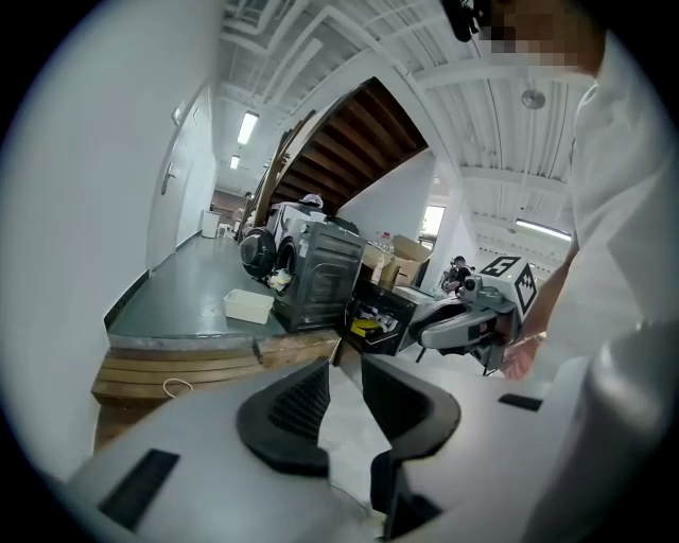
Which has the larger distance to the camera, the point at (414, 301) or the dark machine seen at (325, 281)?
the dark machine seen at (325, 281)
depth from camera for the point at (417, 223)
about 1.97 metres
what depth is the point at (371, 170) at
about 2.27 metres
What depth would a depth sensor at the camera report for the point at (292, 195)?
about 2.52 metres
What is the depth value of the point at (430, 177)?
about 1.82 metres
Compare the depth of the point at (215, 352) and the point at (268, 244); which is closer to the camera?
the point at (215, 352)
